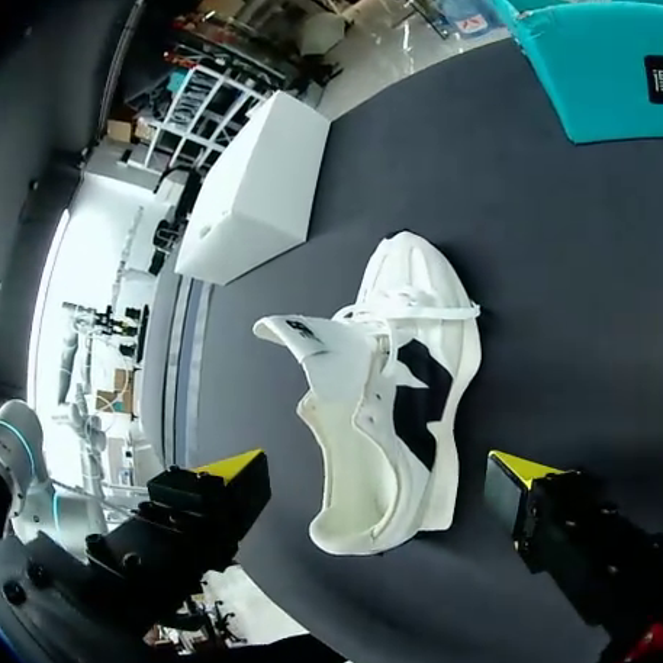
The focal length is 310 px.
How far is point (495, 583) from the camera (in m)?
0.202
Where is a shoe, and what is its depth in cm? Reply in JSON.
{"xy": [390, 366], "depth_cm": 21.3}
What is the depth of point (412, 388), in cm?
22.3
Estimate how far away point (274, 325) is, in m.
0.169
